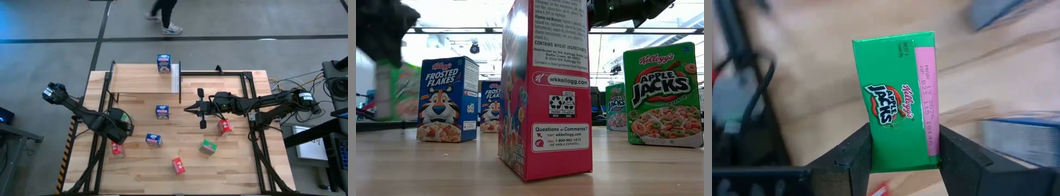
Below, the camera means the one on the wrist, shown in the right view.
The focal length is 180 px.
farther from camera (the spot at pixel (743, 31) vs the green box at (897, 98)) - the spot at pixel (743, 31)
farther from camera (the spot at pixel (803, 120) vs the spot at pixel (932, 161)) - the spot at pixel (803, 120)
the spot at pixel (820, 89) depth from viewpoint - 23.3 centimetres
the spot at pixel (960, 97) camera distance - 25.3 centimetres
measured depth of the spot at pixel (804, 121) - 22.9 centimetres
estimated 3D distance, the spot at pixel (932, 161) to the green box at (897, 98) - 3.6 centimetres
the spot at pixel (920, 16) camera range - 25.2 centimetres
